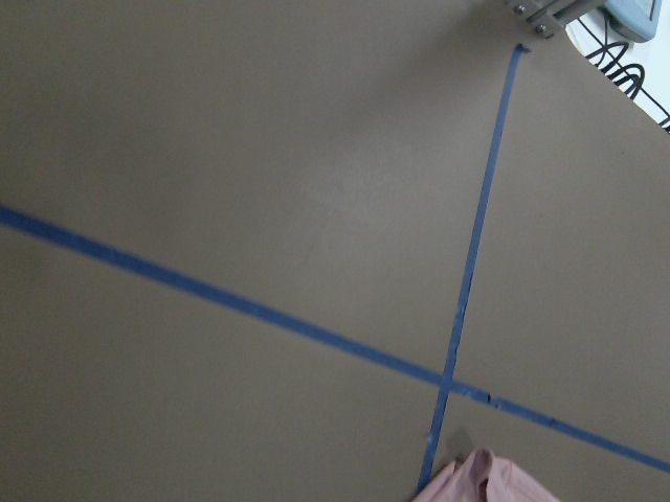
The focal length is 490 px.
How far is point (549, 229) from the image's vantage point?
0.468 meters

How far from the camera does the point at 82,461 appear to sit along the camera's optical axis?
254 mm

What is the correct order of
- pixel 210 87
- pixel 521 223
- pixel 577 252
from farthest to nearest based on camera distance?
pixel 577 252, pixel 521 223, pixel 210 87

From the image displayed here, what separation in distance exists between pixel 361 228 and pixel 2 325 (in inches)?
8.93

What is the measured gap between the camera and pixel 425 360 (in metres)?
0.373

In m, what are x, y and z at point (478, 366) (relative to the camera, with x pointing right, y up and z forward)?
(0.118, -0.093, 0.400)

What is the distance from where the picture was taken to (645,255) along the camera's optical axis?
54.6 cm

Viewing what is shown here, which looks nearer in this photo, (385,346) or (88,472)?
(88,472)

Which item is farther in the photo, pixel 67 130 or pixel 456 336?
pixel 456 336

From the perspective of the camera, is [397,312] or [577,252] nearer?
[397,312]

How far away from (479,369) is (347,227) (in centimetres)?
16.6

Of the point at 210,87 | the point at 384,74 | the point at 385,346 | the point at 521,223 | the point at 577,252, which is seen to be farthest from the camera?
the point at 577,252

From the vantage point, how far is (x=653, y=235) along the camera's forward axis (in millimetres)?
561

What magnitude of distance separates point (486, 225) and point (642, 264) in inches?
9.50

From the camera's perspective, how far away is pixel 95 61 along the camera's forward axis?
0.284m

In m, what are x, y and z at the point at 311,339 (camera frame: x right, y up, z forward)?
(-0.016, -0.058, 0.327)

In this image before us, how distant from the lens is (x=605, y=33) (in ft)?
2.489

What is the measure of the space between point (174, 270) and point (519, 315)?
29.9 cm

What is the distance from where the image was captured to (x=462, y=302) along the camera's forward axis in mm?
400

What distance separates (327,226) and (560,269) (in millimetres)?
257

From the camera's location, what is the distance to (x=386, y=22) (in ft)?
1.315

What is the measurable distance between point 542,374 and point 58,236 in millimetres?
396

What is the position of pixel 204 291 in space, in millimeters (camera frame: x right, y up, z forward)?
(-80, -23, 297)
